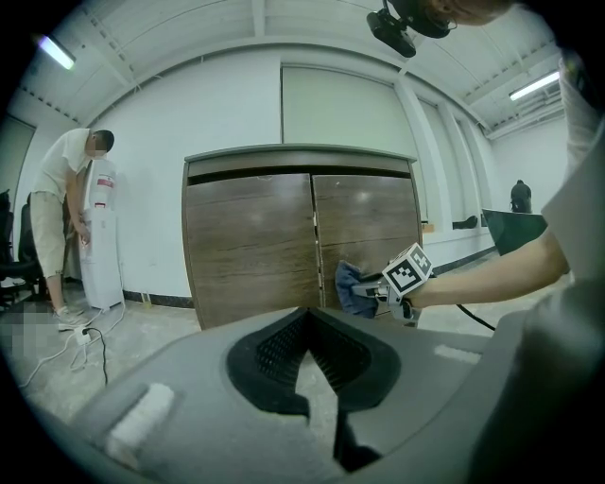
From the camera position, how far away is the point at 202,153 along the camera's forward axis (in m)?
0.324

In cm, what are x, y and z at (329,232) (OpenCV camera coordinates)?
(7.0, -1.9, 38.4)

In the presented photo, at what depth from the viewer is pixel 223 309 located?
350 mm

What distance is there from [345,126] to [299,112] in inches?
17.30

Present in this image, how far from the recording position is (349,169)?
0.394 m

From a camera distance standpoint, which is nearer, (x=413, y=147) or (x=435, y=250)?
(x=435, y=250)

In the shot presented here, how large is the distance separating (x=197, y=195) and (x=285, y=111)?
1248 millimetres

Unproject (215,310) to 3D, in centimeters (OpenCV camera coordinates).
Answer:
(-25.5, 20.7, 34.6)

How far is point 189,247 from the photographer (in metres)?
0.334

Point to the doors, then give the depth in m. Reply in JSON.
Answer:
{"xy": [250, 236], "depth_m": 0.359}

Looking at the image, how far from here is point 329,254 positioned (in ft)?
1.262

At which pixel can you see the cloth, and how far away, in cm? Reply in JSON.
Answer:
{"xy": [347, 277], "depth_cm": 36.6}

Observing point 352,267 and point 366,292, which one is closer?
point 366,292

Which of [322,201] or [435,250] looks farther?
[435,250]

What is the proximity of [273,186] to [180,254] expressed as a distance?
0.931 meters

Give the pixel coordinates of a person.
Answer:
(58, 218)

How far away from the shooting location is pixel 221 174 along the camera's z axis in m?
0.348

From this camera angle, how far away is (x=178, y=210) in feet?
2.609

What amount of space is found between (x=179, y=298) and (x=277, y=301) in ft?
3.247

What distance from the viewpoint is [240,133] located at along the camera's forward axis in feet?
2.742
